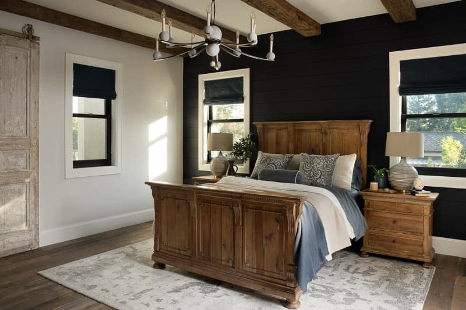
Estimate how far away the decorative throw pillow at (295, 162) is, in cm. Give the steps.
Edge pixels: (296, 154), (293, 170)
Physical span ≈ 21.5 cm
Apparent span = √((296 - 293)² + (170 - 154)²) = 16 px
Focal length ≈ 370 px
Distance = focal length · physical span / apparent span = 370 · 21.5 / 16 = 497.2 cm
